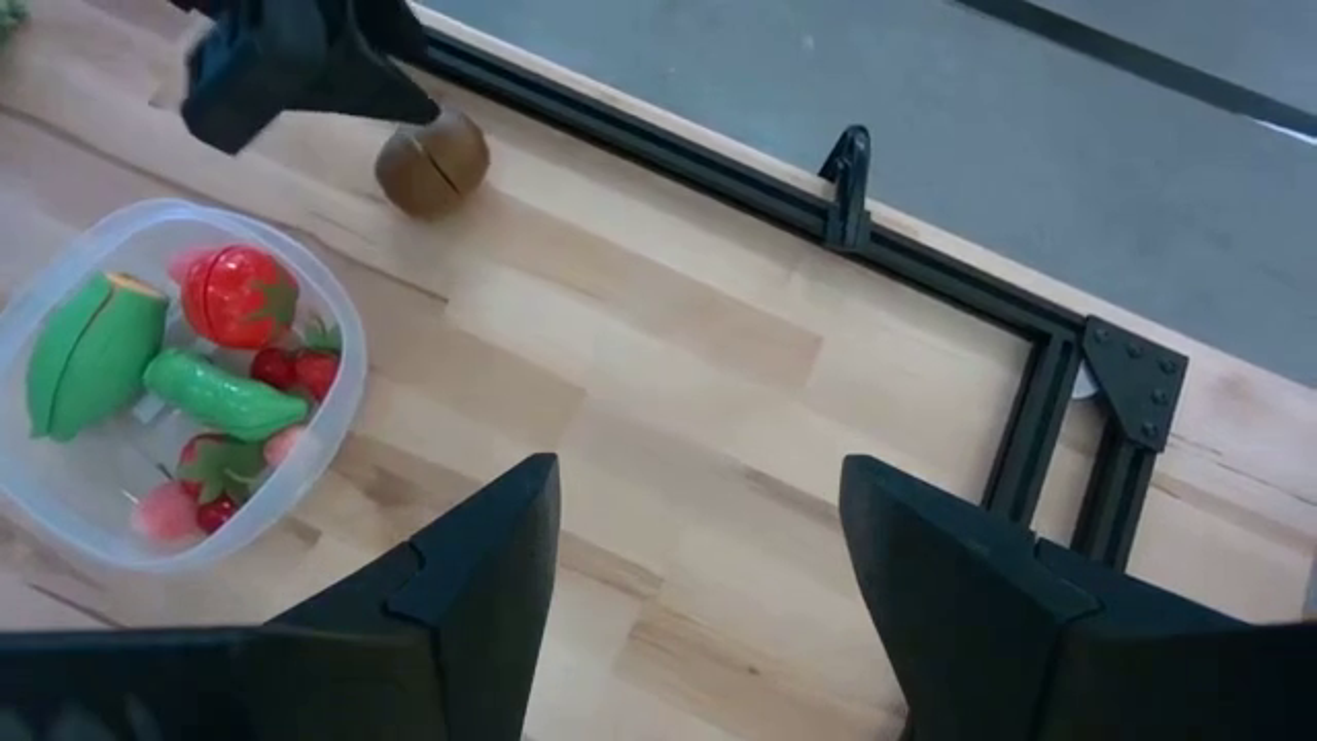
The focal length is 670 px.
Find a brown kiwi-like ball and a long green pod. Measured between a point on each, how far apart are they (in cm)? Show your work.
Brown kiwi-like ball: at (433, 163), depth: about 37.0 cm
Long green pod: at (231, 402), depth: about 32.9 cm
Offset across the image: about 15.7 cm
Depth offset = 37.0 - 32.9 = 4.1 cm
Total distance = sqrt(offset across the image^2 + depth offset^2) = sqrt(15.7^2 + 4.1^2) = 16.2 cm
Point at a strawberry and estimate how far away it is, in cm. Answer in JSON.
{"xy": [272, 363], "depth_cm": 35.1}
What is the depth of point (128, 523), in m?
0.355
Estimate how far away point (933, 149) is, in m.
1.334
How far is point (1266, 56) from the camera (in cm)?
142.5
